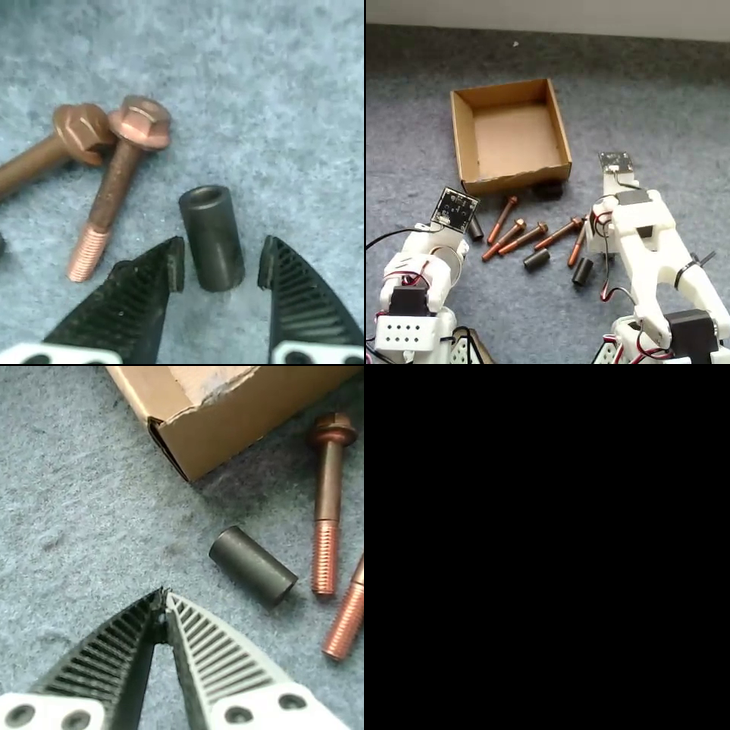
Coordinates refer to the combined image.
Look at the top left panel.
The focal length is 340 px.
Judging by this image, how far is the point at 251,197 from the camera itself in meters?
0.120

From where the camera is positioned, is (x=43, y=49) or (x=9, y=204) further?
(x=9, y=204)

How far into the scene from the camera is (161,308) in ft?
0.326

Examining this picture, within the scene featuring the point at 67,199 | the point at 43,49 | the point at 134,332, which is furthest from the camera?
the point at 67,199

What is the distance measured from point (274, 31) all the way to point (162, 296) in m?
0.084

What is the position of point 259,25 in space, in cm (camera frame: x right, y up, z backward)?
(2.2, 4.5, -9.8)

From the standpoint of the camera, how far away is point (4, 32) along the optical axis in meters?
0.106

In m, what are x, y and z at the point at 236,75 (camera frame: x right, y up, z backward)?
(0.017, 0.033, -0.104)

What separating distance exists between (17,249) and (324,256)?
0.387 ft

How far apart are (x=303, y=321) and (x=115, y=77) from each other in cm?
8.7

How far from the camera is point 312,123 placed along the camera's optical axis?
0.351 ft

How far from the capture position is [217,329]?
0.146m

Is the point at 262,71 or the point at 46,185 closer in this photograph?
the point at 262,71

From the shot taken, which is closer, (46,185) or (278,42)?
(278,42)

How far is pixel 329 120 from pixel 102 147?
0.072m

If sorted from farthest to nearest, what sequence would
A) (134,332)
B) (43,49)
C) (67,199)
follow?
(67,199) → (43,49) → (134,332)

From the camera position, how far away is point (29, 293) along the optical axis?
147 millimetres

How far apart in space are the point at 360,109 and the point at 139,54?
0.070m

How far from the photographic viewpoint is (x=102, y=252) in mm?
136

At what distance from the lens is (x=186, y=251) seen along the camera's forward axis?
13.2 centimetres

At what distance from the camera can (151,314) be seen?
0.298 feet

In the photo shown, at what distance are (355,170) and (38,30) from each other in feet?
0.355

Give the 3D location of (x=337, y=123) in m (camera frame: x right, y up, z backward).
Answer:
(0.050, 0.019, -0.106)
